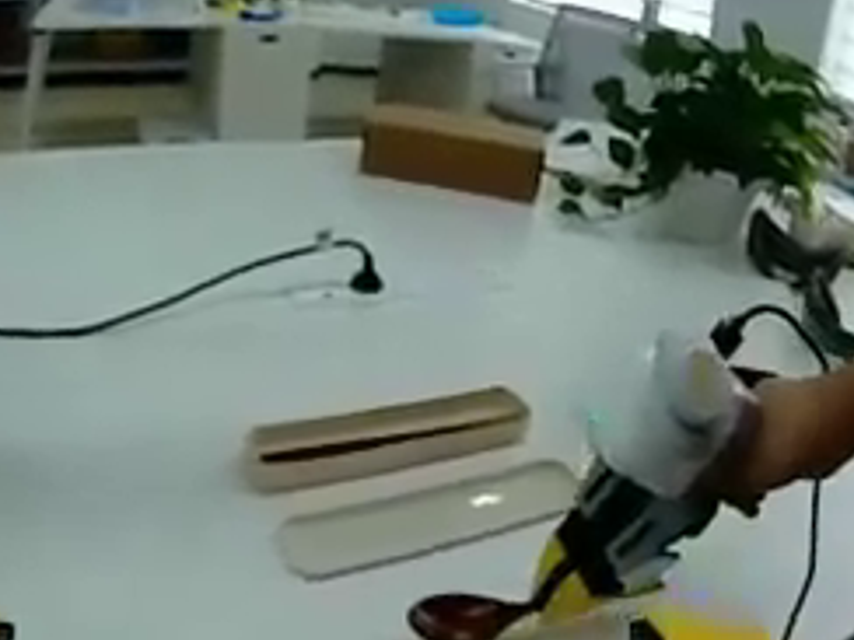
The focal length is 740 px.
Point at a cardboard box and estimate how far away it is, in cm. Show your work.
Location: (421, 145)
Endpoints: (366, 135), (541, 166)
Apparent size = sqrt((541 - 366)^2 + (166 - 135)^2) = 178 px
Real size: about 29.4 cm
Distance from the camera = focal length * real size / apparent size = 740 * 29.4 / 178 = 122.2 cm
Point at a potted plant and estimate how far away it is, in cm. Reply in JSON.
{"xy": [733, 124], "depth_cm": 104.3}
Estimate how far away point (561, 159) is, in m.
1.21
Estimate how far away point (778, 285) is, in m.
1.01
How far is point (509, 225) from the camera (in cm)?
108.3
